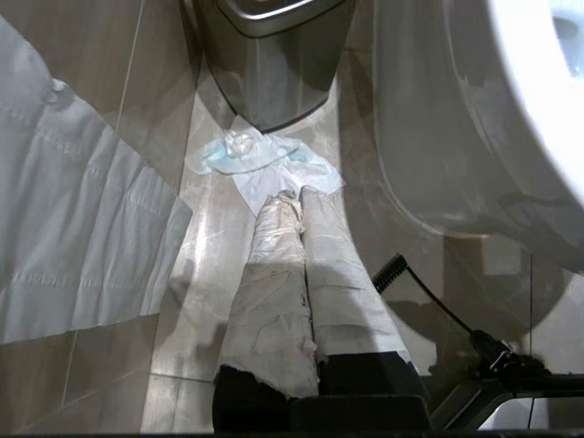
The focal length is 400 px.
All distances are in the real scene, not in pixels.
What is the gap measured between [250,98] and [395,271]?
0.361 meters

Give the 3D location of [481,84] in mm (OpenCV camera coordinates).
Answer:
(151, -107, 327)

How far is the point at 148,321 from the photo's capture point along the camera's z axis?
55.9 centimetres

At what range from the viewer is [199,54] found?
70.1 cm

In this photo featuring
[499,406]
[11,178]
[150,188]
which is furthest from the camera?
[499,406]

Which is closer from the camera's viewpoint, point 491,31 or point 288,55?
point 491,31

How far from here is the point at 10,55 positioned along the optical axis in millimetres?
114

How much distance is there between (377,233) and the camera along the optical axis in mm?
674

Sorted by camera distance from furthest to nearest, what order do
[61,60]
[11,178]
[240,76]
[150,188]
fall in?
[240,76] > [61,60] > [150,188] > [11,178]

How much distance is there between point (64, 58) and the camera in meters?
0.292

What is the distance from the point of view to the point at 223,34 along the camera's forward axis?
1.580 ft

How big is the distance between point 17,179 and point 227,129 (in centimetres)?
58.9

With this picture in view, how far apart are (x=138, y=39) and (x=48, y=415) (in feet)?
1.272

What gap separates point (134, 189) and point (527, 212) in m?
0.306

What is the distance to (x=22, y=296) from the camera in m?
0.137

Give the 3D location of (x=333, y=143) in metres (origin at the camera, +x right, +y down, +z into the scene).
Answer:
(0.070, -0.132, 0.704)

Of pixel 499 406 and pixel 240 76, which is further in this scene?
pixel 240 76

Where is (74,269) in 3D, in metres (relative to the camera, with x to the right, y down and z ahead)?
(-0.101, 0.023, 0.173)

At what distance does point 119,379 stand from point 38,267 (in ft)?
1.314

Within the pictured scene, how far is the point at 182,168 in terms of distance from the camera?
675 millimetres

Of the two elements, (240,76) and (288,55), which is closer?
(288,55)

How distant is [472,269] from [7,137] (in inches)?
26.76

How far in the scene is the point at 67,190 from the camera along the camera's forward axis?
0.156 meters
